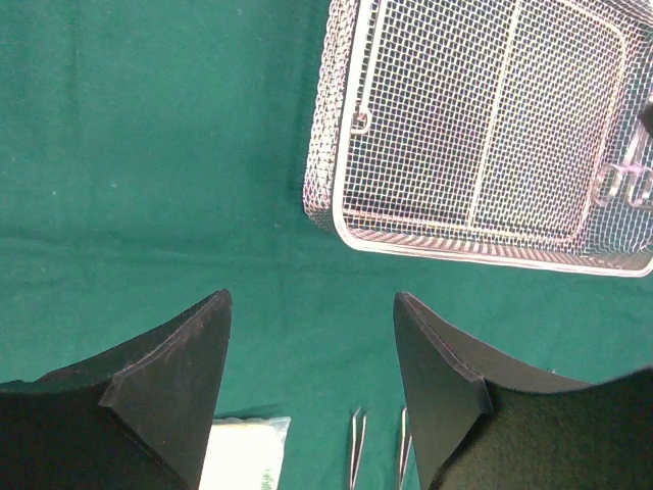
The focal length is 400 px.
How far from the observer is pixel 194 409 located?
0.107 metres

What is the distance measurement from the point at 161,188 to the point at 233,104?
7.0cm

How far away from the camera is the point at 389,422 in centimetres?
36.9

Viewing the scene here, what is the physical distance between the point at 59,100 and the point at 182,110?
0.211 ft

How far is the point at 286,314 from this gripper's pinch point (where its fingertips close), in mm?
159

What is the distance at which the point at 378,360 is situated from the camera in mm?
349

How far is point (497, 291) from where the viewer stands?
39.1cm

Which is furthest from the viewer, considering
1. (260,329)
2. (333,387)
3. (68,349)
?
(333,387)

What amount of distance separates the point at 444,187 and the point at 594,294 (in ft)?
0.863

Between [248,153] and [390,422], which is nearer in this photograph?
[248,153]

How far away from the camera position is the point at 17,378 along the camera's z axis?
0.237 metres

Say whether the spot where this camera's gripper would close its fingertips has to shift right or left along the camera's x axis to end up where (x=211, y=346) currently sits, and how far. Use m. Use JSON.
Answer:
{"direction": "left", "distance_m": 0.030}

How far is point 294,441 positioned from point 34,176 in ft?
0.871

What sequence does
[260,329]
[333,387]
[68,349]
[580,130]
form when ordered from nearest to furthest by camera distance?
[68,349]
[260,329]
[333,387]
[580,130]

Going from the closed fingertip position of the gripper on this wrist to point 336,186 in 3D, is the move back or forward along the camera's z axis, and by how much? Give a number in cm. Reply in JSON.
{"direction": "forward", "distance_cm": 7.4}

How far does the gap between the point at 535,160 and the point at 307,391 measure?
29.5 centimetres

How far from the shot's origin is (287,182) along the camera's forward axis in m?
0.282

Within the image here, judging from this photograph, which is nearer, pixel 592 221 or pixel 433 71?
pixel 433 71

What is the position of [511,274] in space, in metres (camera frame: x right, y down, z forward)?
(0.180, 0.024, 0.394)

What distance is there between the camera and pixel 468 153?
33.9 centimetres

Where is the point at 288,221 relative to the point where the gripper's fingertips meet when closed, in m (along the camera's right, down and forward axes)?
(-0.023, -0.040, 0.139)

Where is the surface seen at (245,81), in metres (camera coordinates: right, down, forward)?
(-0.055, -0.109, 0.256)

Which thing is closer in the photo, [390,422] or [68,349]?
[68,349]

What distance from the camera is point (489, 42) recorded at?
0.323 meters

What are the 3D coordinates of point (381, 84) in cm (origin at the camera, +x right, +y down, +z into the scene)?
(3.8, -12.2, 29.3)

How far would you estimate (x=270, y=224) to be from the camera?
0.930ft

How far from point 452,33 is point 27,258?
13.00 inches
